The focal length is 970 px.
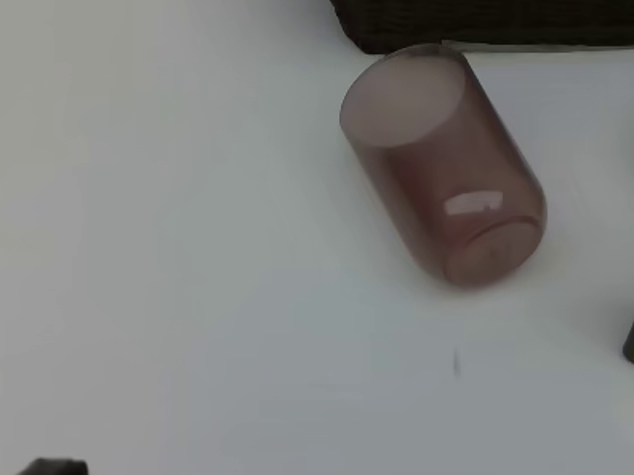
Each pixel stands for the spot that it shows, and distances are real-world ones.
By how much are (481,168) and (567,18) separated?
15.1 centimetres

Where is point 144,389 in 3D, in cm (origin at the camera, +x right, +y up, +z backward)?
(-7.2, -6.4, -41.5)

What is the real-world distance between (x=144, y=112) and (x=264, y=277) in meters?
0.123

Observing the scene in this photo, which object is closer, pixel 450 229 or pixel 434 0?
pixel 450 229

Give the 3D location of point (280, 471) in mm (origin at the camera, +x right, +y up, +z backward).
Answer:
(-14, -94, -391)

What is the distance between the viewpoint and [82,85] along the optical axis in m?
0.523

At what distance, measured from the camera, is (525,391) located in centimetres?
40.8

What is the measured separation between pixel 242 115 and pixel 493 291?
0.537 feet

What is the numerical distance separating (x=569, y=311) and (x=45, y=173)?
0.260m

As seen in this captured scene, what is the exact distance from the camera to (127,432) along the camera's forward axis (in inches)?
15.89

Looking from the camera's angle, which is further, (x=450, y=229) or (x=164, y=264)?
(x=164, y=264)

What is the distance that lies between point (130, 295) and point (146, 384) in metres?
0.047

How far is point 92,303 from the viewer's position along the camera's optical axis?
0.442 meters

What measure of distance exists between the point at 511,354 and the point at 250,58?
223 mm

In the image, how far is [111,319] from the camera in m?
0.436

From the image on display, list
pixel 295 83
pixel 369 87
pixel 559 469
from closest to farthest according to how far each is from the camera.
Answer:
pixel 559 469 < pixel 369 87 < pixel 295 83

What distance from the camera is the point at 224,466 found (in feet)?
1.290

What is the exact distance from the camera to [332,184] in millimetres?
479

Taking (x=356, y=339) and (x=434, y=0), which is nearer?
(x=356, y=339)

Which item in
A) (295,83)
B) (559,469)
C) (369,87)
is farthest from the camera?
(295,83)

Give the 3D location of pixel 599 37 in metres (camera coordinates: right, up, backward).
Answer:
(0.153, 0.108, -0.521)

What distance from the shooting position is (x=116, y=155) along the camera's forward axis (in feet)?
1.619

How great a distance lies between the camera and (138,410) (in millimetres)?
409
